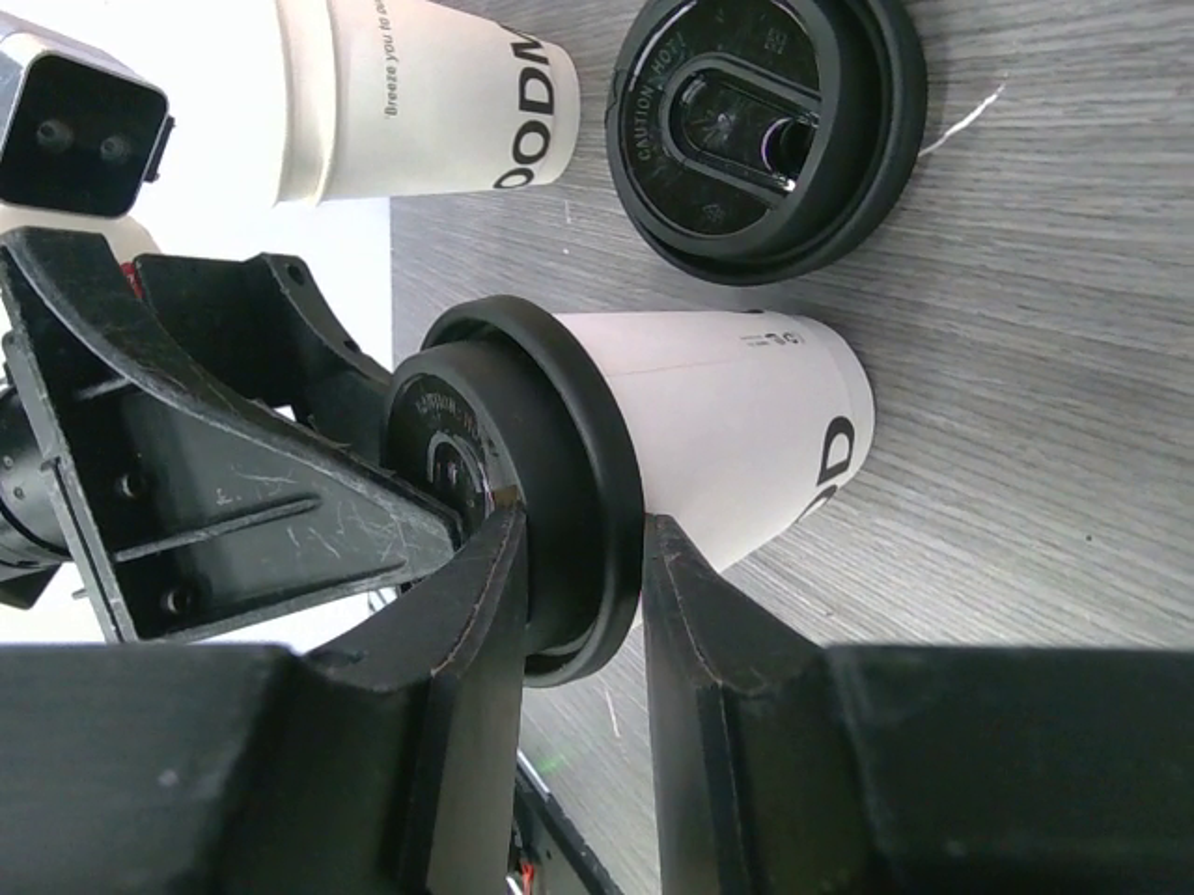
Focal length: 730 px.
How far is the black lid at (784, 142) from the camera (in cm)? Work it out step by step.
Real size ≈ 8.4 cm
Edge pixels: (609, 142), (920, 142)
Size in the image = 920 − 609 = 311 px
Depth = focal length × real size / size in the image = 730 × 8.4 / 311 = 19.7 cm
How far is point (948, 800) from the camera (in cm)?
2.9
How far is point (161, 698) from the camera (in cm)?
3.2
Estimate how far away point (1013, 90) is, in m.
0.172
